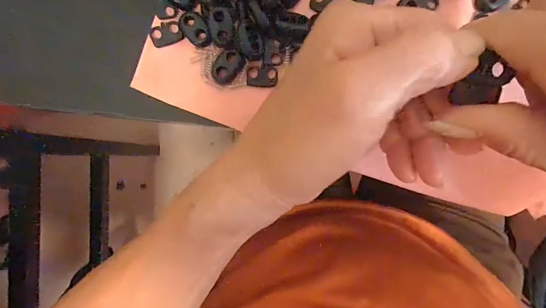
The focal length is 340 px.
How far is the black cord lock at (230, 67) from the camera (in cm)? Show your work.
Endpoints: (239, 52), (216, 82)
Physical size ~ 2.2 cm
Size in pixels = sqrt((239 - 216)**2 + (82 - 52)**2) = 38 px
Depth = focal length * physical size / size in pixels = 340 * 2.2 / 38 = 19.7 cm
